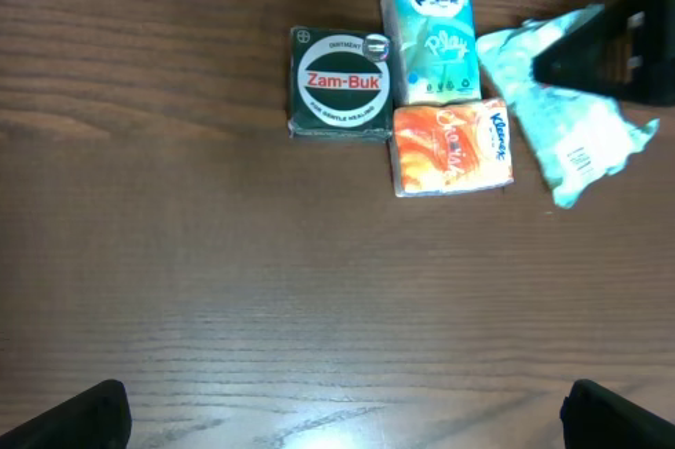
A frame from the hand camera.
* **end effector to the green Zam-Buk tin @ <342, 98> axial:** 21.1 cm
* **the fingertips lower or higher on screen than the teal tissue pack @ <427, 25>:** lower
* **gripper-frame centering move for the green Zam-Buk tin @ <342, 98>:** 0.1 cm to the left and 3.5 cm up
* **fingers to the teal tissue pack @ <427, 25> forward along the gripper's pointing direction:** 22.9 cm
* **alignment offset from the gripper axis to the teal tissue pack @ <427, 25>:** 5.1 cm to the right and 7.5 cm up
